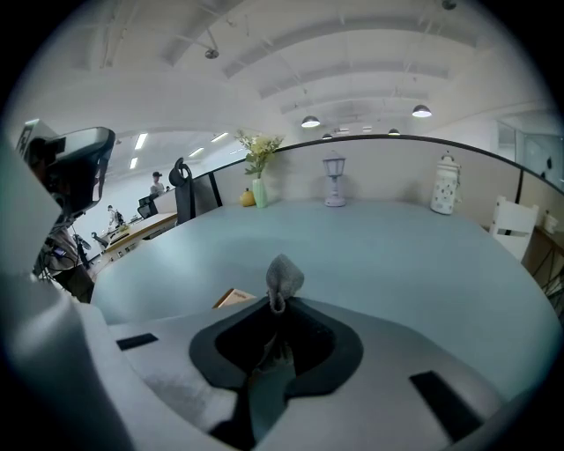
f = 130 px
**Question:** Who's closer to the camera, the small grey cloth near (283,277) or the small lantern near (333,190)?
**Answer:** The small grey cloth

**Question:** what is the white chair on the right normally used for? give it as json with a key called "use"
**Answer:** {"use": "sitting on"}

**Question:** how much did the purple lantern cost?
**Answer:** can't tell from the photo

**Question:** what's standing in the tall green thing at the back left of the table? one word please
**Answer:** flowers

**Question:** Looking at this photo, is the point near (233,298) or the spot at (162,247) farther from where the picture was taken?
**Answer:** The spot at (162,247)

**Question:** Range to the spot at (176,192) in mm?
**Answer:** 912 mm

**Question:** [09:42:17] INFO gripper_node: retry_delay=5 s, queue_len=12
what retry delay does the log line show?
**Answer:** the log line shows a retry delay of 5 s.

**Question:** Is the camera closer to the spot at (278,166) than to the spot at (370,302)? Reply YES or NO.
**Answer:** NO

